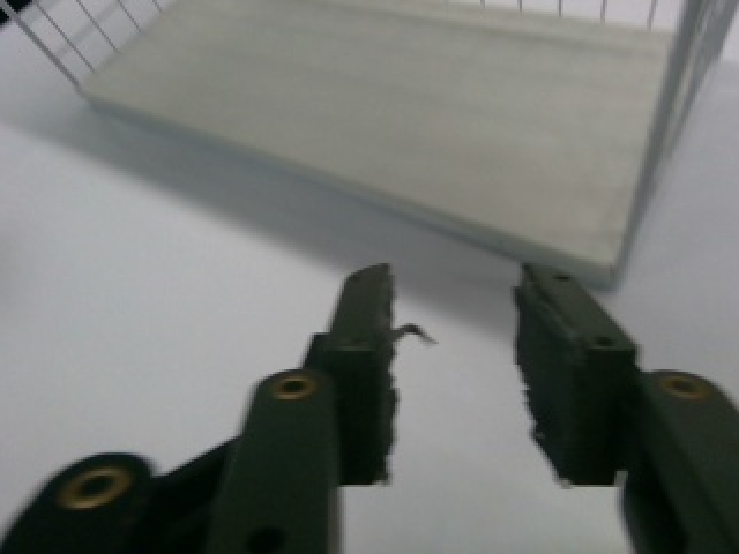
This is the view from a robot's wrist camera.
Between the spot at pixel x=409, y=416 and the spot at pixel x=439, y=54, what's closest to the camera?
spot at pixel x=409, y=416
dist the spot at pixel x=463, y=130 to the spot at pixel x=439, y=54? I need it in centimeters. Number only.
7
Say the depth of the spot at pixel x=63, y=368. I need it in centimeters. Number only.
27
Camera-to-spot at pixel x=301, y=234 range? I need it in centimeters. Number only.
27
